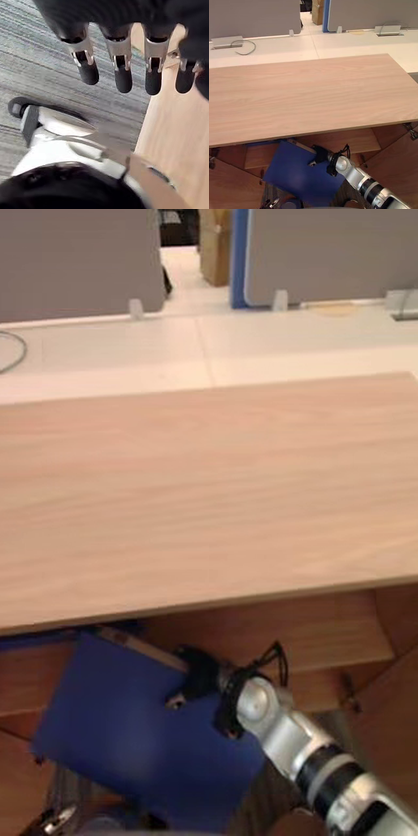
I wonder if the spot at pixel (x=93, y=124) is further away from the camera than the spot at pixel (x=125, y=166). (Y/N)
Y
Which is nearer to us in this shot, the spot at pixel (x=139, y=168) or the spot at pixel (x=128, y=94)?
the spot at pixel (x=139, y=168)
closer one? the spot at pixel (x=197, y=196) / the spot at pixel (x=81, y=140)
the spot at pixel (x=81, y=140)
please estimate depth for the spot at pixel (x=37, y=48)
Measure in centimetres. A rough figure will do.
60 cm
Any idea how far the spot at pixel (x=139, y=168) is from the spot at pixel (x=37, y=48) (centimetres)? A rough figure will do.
55 cm
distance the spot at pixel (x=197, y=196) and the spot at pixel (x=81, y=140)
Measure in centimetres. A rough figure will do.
63 cm
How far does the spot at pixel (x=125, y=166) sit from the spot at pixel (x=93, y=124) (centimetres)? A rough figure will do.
51 cm
